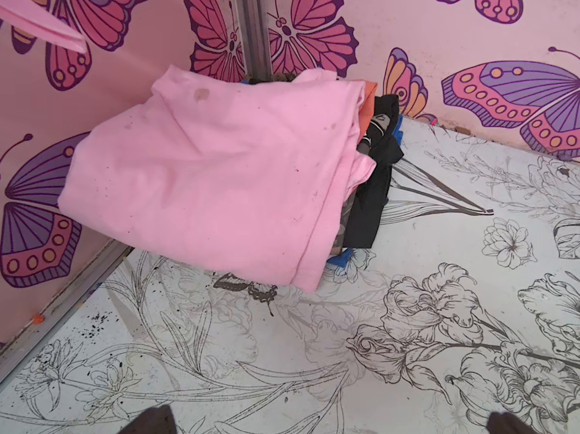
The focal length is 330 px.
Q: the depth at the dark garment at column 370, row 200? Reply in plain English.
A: The camera is 342 millimeters from the dark garment at column 370, row 200.
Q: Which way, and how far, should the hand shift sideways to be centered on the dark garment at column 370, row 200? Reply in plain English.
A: For the dark garment at column 370, row 200: 41 millimeters right.
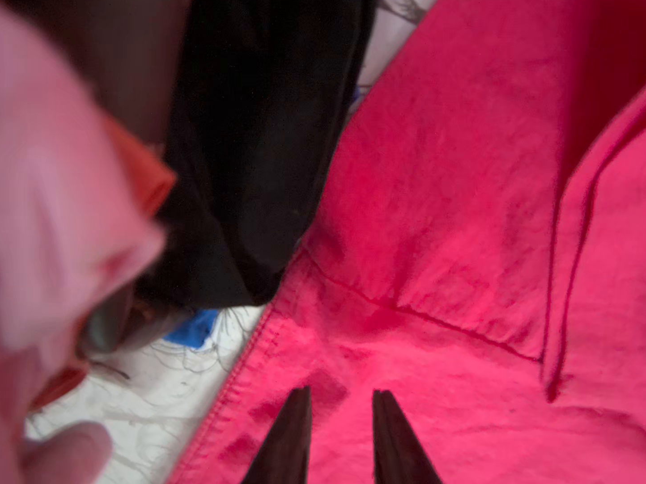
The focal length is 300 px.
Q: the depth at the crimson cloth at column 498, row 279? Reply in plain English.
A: The camera is 118 millimeters from the crimson cloth at column 498, row 279.
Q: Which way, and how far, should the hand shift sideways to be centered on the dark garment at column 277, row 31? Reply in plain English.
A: For the dark garment at column 277, row 31: 17 millimeters left.
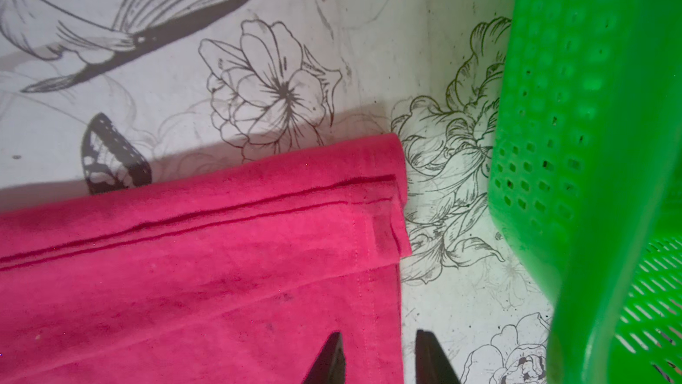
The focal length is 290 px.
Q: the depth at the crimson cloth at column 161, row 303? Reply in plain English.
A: The camera is 129 millimeters from the crimson cloth at column 161, row 303.
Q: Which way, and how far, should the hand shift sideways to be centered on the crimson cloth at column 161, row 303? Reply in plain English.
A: For the crimson cloth at column 161, row 303: 98 millimeters left.
